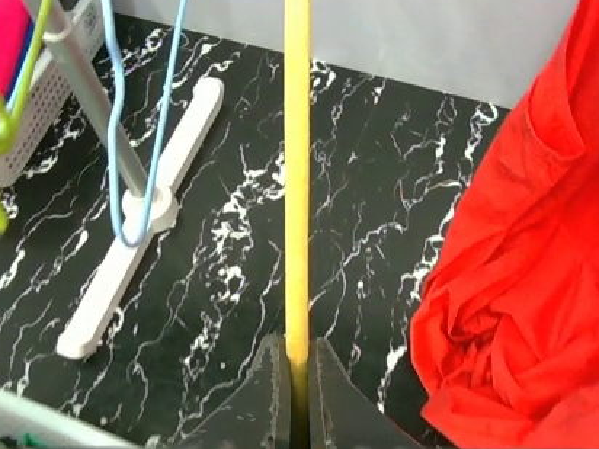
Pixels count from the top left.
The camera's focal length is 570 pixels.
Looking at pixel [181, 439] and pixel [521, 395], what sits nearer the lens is pixel [181, 439].
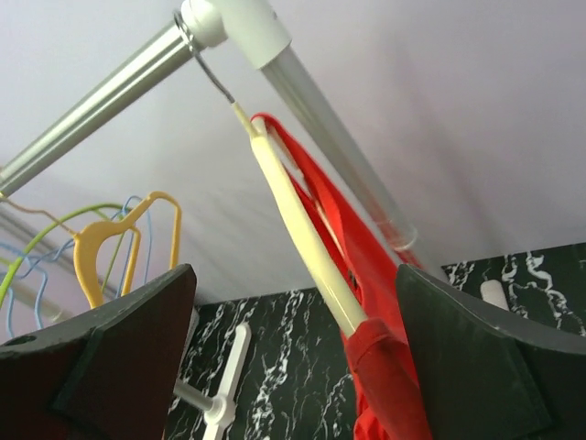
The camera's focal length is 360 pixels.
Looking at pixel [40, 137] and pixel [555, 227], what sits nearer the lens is pixel [40, 137].
